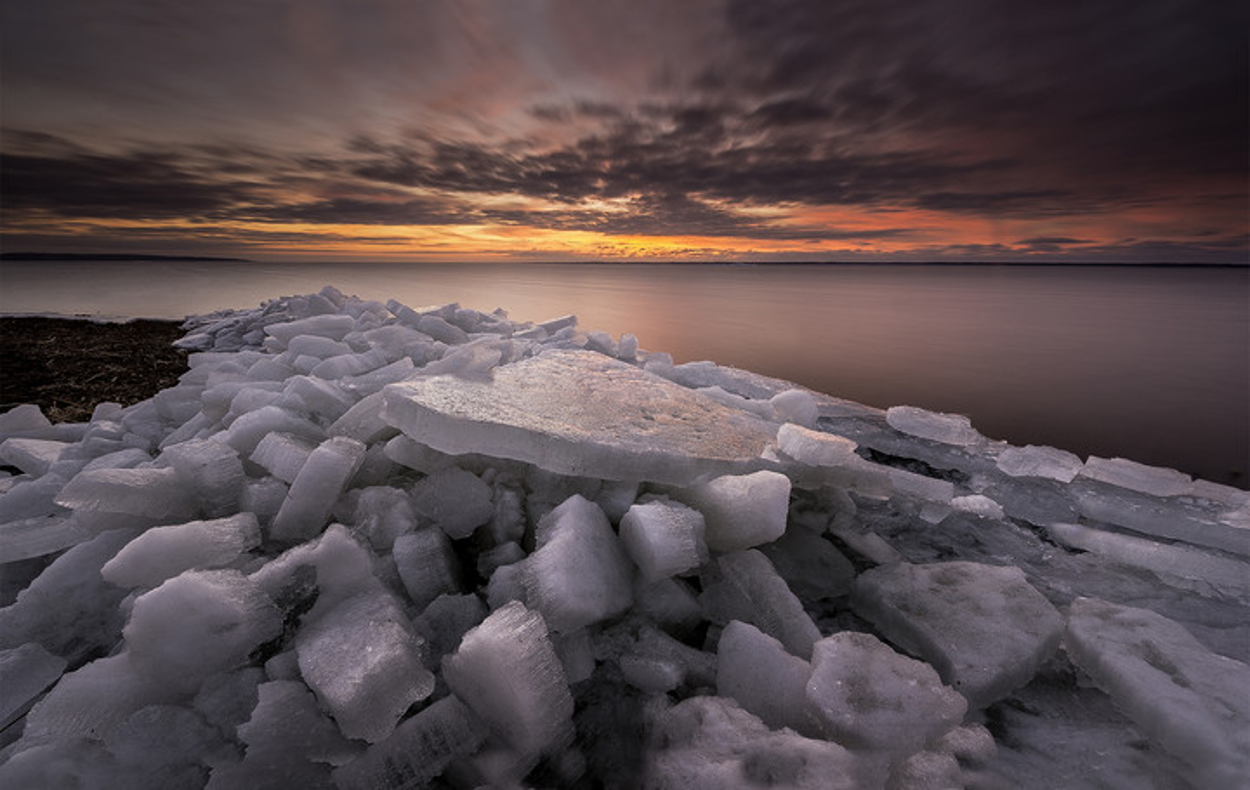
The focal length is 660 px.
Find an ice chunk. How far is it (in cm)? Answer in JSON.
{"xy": [580, 421], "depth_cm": 231.1}
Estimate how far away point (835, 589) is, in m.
2.10
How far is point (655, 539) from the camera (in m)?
1.76
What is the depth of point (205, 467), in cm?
201.3
